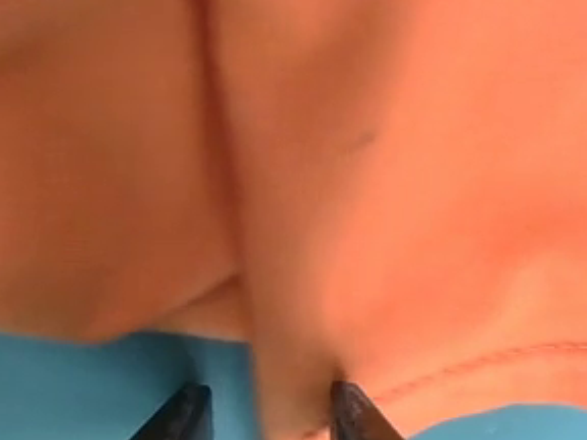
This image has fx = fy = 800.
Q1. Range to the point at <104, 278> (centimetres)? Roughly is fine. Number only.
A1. 11

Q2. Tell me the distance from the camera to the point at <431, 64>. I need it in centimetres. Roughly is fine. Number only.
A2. 11

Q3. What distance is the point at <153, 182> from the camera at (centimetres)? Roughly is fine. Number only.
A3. 11

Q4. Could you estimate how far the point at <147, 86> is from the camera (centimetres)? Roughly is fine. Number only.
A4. 10

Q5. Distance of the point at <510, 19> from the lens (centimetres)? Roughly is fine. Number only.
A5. 12

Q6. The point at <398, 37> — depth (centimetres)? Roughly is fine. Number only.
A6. 10

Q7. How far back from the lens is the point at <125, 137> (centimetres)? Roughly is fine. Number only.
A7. 10

